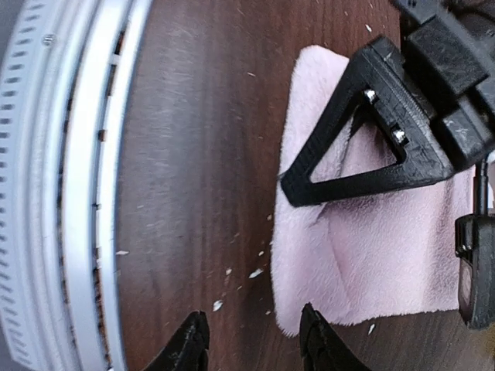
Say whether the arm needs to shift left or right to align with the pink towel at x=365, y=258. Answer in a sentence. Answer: Relative to the gripper, the pink towel at x=365, y=258 is on the right.
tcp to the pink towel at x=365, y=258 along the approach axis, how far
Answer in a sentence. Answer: Along the gripper's pointing direction, the pink towel at x=365, y=258 lies ahead of the fingertips by 57 millimeters.
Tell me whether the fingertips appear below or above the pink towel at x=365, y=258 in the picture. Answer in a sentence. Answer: The fingertips appear below the pink towel at x=365, y=258 in the picture.
